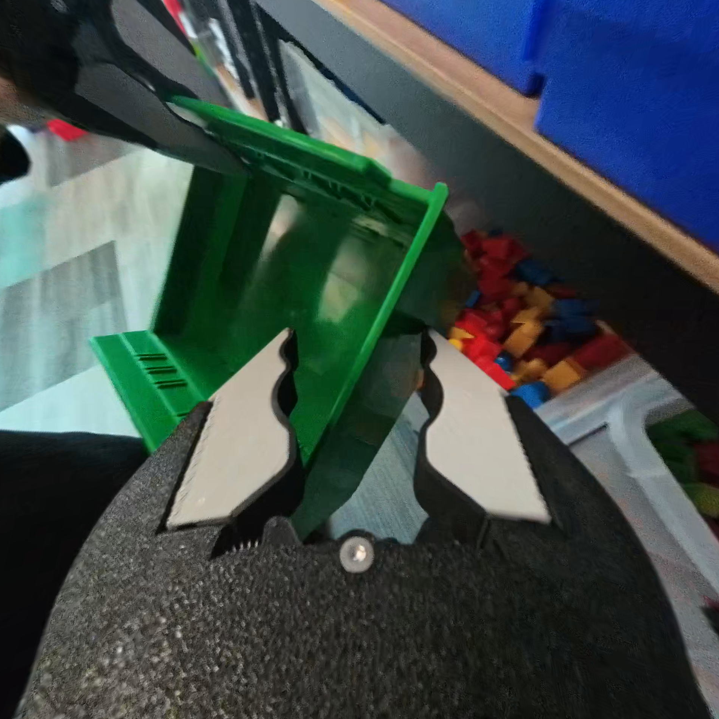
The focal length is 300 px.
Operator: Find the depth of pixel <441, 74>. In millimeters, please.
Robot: 215mm.
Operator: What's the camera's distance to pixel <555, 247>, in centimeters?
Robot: 19.6cm.
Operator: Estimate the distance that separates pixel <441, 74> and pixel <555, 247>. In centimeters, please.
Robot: 14.8cm.
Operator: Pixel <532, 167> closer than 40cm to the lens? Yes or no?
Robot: Yes.
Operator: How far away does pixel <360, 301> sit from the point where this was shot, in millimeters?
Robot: 211mm.
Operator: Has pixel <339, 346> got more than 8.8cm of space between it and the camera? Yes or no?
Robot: Yes.
